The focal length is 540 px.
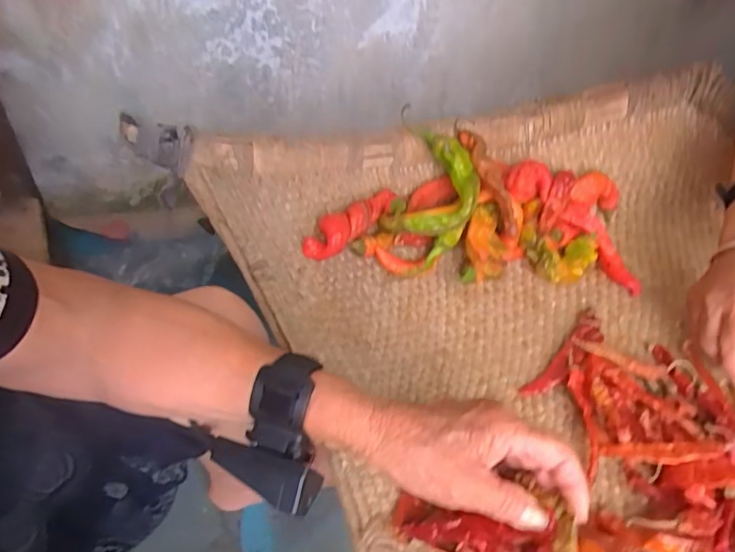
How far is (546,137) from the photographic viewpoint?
2.015ft

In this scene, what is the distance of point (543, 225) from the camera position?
574 millimetres

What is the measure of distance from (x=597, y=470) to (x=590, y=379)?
3.15 inches

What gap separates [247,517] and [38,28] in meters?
0.69

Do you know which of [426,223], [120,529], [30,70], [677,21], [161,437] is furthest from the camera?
[677,21]

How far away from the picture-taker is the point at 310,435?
1.084ft

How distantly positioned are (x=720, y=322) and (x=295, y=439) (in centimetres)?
37.9

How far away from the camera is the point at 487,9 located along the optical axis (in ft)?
3.30

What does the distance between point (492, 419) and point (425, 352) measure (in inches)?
7.54

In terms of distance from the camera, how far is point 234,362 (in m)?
0.33

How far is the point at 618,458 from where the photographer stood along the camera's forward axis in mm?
440

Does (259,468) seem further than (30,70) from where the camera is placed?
No

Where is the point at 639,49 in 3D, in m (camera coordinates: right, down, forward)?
(0.692, -0.575, 1.377)

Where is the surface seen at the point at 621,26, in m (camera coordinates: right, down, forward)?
(0.607, -0.595, 1.291)

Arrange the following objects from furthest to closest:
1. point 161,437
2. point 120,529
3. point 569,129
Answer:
1. point 569,129
2. point 120,529
3. point 161,437

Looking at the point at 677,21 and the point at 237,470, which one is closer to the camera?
the point at 237,470

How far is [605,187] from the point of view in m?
0.61

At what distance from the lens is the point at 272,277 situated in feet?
1.61

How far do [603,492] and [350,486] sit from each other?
0.20 metres

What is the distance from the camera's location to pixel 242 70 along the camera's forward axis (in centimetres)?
85.6

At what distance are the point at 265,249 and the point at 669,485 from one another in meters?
0.39

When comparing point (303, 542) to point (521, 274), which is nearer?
point (521, 274)

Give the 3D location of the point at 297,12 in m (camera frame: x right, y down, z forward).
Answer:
(-0.108, -0.406, 0.832)
